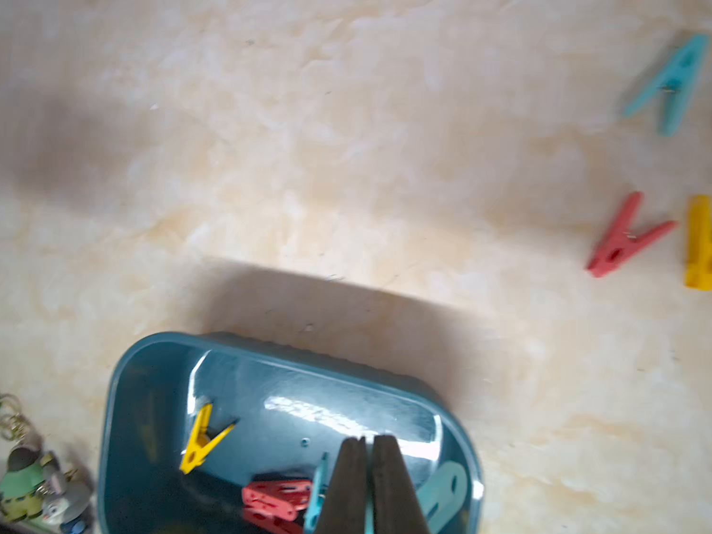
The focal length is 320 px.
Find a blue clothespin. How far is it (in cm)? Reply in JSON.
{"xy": [675, 80], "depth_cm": 20.4}
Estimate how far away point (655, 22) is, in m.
0.213
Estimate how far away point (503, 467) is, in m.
0.237
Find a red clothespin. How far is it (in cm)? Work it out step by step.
Pixel: (275, 498)
Edges: (243, 502), (309, 500)
Apparent size = sqrt((309 - 243)^2 + (502 - 500)^2) = 66 px
True size: about 5.4 cm
Depth = focal length * true size / apparent size = 320 * 5.4 / 66 = 26.2 cm
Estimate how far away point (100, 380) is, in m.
0.295
